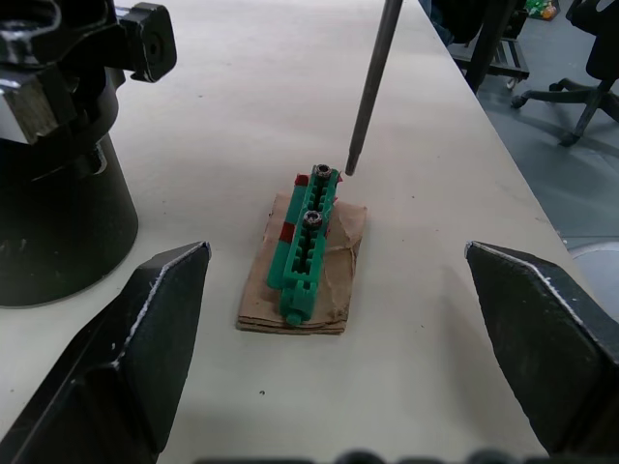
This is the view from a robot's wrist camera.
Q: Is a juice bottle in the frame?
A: Nope.
Q: please estimate depth for the chunky black mechanical block located at x=57, y=193
No need to be exact. Don't use digits. Don't guess: give N/A if it isn't shown.
A: Eight centimetres.
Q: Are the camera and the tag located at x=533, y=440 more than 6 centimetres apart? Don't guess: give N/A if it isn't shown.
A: N/A
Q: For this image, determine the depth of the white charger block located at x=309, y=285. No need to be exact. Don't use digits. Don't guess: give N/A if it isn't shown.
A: N/A
